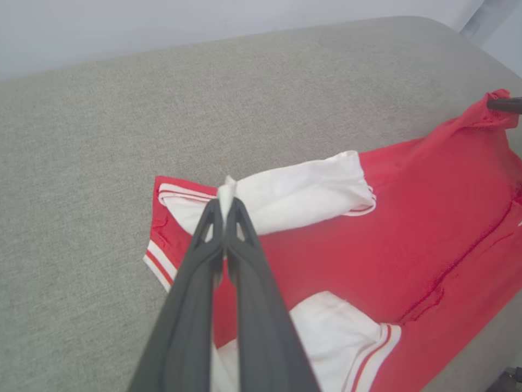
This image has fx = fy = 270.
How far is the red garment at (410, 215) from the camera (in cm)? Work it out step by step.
True span ~ 19.2 cm
Edge pixels: (360, 155), (493, 316)
Span in the image = sqrt((493 - 360)**2 + (316 - 155)**2) = 209 px
Depth = focal length * true span / span in the image = 270 * 19.2 / 209 = 24.8 cm
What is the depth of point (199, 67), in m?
0.360
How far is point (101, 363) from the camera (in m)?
0.179
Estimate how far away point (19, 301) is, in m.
0.191
